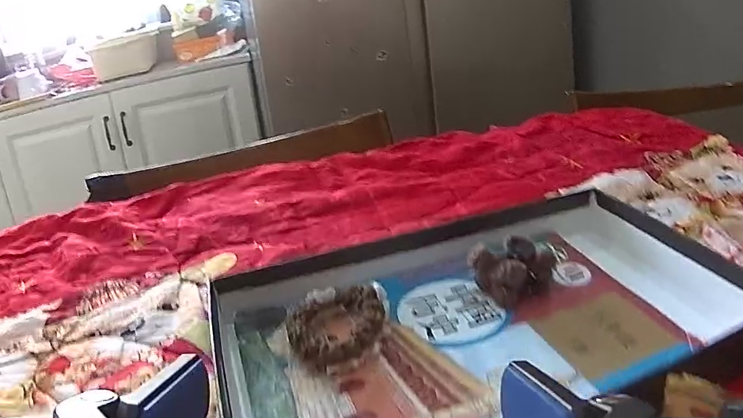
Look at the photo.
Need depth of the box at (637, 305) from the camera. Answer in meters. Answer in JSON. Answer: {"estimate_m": 0.366}
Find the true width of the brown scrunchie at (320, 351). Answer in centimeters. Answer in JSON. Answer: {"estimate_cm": 6.4}
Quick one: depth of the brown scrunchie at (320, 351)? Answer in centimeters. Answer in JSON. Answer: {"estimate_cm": 34.6}
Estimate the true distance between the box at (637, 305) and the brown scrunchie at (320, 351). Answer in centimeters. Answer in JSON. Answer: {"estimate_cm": 21.3}
